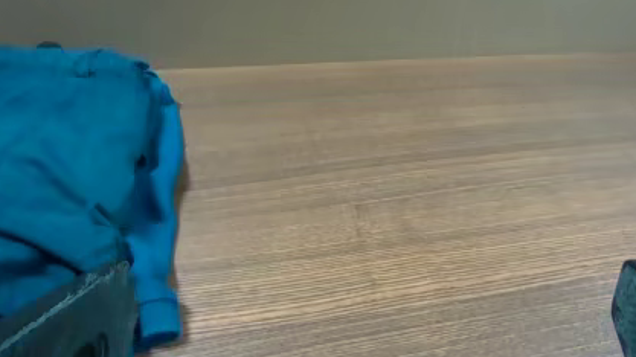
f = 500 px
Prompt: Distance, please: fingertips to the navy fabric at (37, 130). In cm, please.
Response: I estimate 36.9 cm.

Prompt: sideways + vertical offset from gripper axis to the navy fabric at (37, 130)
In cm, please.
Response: Move the gripper 25.3 cm left and 10.2 cm down.

